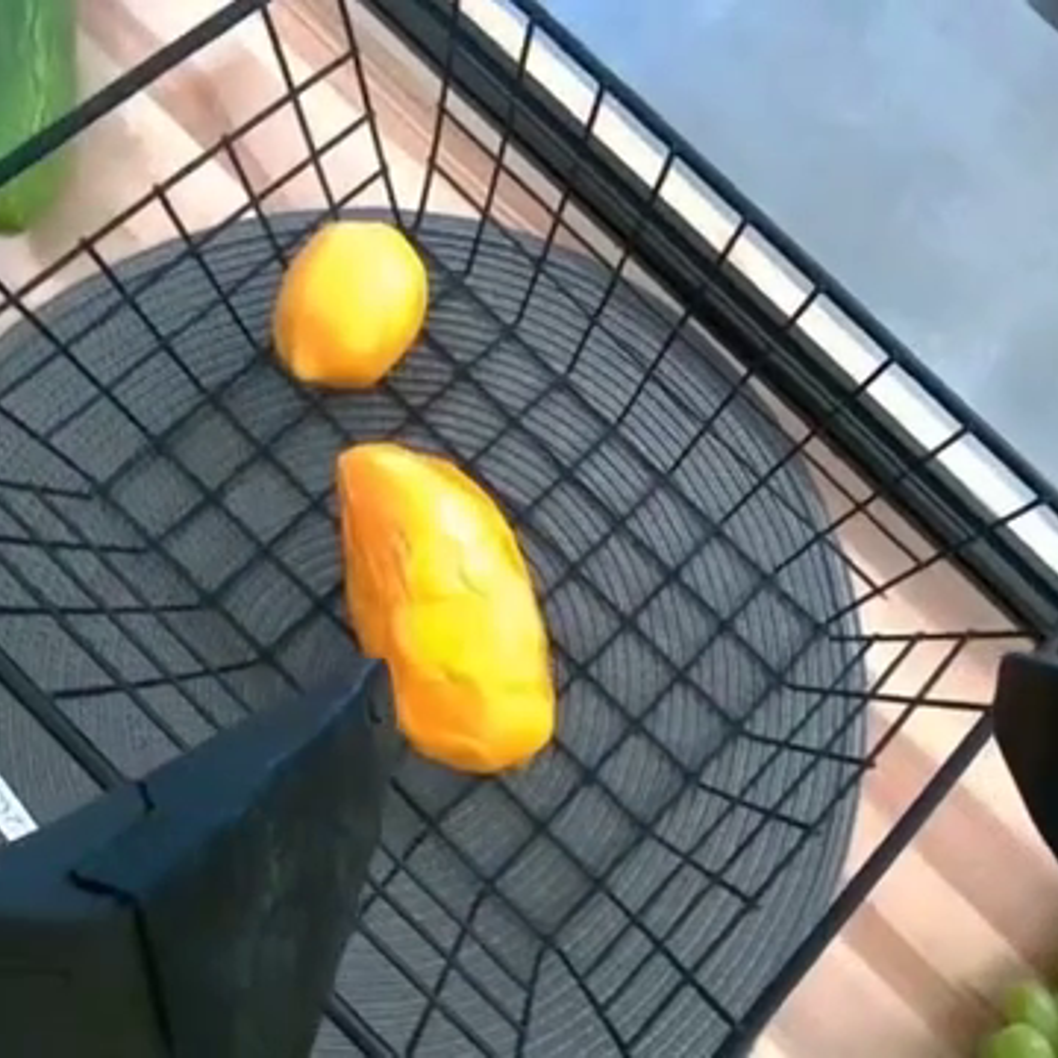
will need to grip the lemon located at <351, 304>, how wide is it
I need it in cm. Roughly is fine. About 5 cm across.
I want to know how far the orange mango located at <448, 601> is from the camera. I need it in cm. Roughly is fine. About 30 cm from the camera.
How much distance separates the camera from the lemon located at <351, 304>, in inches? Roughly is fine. Roughly 13 in.
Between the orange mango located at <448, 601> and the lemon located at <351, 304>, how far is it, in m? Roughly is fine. Close to 0.12 m.
